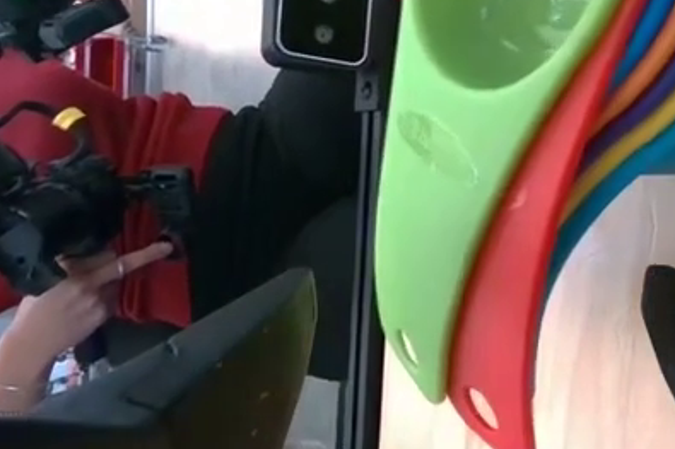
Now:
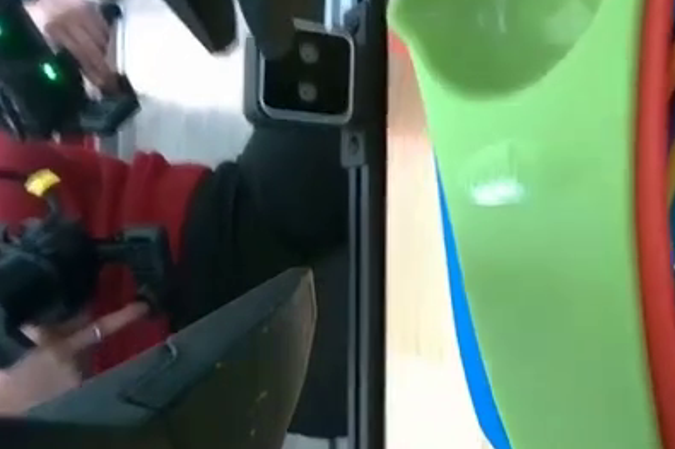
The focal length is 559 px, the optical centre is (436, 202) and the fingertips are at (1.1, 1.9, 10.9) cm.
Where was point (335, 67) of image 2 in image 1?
[353, 12]
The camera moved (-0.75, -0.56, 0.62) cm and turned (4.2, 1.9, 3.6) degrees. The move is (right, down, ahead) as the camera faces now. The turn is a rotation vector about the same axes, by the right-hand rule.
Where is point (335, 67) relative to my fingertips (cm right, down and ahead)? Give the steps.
Same point in image 1: (353, 12)
Lens distortion: small
With the camera's turn undone = (353, 12) rotated by (-4.2, -1.9, -3.6) degrees = (326, 62)
Shift in x = 326 − 335 = -9 px, too small to triangulate
Depth ≈ 25.0 cm
Right of the camera = (x − centre x) × depth / focal length = (335 − 436) × 25.0 / 559 = -4.5 cm
Down from the camera = (y − centre y) × depth / focal length = (67 − 202) × 25.0 / 559 = -6.0 cm
From the fingertips = (right, down, depth) − fingertips = (-4.5, -6.0, 25.0) − (1.1, 1.9, 10.9) = (-5.6, -7.9, 14.1) cm
Would the fingertips close on that exact spot? no
